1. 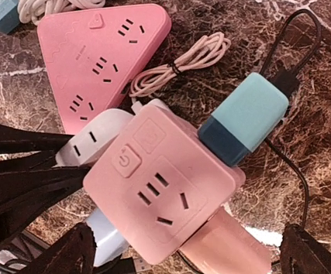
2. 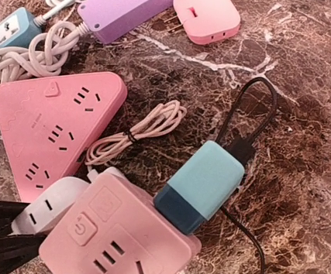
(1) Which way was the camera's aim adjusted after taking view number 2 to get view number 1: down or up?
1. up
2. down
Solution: 2
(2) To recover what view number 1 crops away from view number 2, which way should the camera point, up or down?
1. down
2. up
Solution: 2
